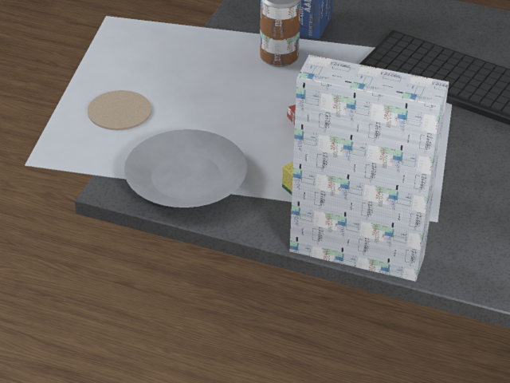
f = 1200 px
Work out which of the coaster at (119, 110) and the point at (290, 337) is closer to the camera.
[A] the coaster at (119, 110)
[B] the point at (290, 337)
[A] the coaster at (119, 110)
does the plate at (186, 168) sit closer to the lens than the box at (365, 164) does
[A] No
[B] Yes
[A] No
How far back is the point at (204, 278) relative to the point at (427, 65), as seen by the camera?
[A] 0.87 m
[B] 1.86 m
[A] 0.87 m
